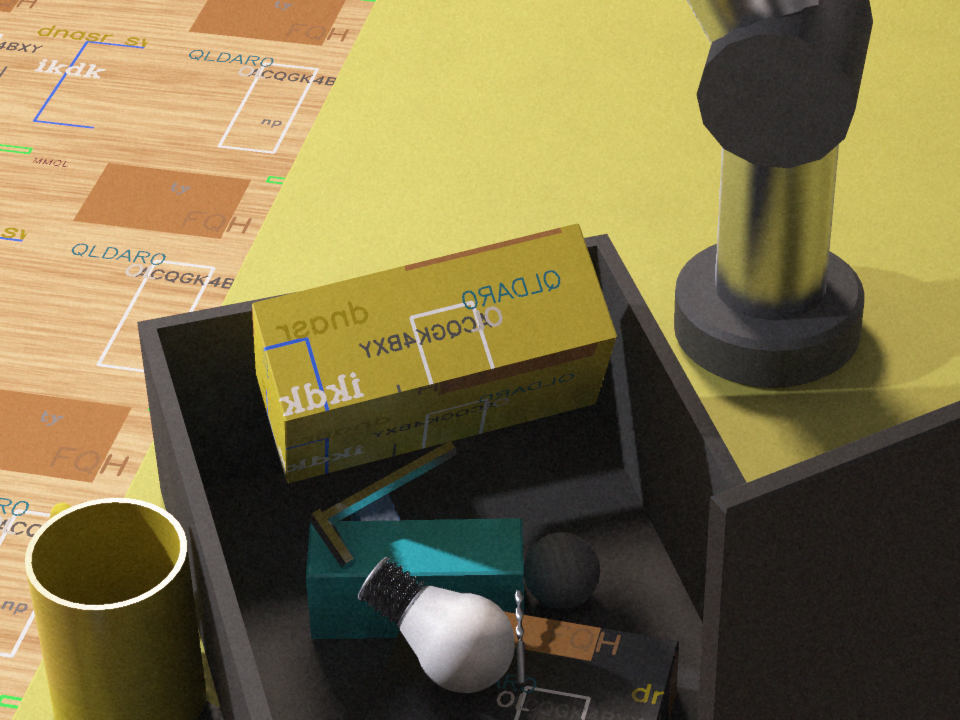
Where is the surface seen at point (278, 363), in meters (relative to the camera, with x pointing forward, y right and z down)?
(1.156, -0.097, 0.002)

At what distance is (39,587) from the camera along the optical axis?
3.726ft

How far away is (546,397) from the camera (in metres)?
1.227

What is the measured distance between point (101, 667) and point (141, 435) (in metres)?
1.207

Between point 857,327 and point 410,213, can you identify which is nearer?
point 857,327

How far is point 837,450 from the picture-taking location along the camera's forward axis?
0.663 m

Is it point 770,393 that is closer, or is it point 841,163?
point 770,393

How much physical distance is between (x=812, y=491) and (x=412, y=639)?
20.27 inches

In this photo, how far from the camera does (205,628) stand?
1.206 metres

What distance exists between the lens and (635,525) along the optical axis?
4.282 ft

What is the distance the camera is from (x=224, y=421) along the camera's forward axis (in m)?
1.309

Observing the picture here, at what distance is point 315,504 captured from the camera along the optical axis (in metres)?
1.323

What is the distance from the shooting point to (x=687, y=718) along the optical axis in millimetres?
1196

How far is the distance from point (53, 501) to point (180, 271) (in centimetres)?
36.8

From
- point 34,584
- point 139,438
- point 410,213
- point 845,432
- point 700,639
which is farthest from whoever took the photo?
point 139,438

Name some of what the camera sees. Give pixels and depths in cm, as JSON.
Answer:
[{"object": "block", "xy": [420, 553], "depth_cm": 122.4}]

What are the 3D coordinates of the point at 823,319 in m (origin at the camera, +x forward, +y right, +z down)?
(1.391, 0.199, -0.023)

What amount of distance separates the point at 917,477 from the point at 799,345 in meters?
0.703
